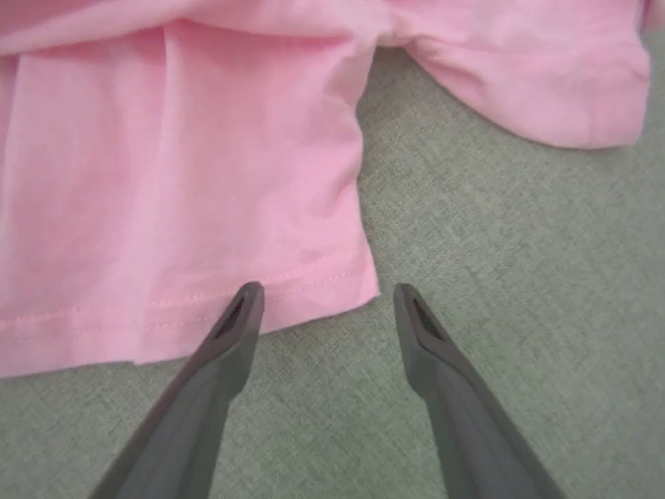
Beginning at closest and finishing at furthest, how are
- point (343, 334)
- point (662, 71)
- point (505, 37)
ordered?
point (343, 334) < point (505, 37) < point (662, 71)

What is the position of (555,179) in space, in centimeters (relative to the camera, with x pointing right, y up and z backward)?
(9.5, 3.0, -14.6)

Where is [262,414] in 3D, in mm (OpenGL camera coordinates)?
(-24, -57, -118)

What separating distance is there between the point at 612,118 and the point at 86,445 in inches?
9.85

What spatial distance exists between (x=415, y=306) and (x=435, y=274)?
37 millimetres

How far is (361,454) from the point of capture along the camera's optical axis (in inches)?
4.80

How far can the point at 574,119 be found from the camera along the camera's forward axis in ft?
0.489

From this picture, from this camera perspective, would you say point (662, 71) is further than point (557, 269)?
Yes

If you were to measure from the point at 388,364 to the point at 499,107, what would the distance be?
0.374ft

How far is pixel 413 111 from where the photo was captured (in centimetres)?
13.6

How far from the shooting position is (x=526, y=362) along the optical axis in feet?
0.441

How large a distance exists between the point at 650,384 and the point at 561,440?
0.165 feet

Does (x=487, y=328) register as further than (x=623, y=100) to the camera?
No

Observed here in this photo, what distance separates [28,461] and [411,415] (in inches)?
5.34

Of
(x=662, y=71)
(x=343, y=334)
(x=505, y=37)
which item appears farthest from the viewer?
(x=662, y=71)

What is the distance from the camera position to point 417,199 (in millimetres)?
133

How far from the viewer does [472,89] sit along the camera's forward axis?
5.58 inches

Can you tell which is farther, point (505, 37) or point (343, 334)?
point (505, 37)

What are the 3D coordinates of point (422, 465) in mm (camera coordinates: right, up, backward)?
(33, -79, -124)

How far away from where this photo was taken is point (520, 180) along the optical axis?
0.142m

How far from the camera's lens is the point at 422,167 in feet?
0.441

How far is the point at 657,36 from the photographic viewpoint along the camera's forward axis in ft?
0.579
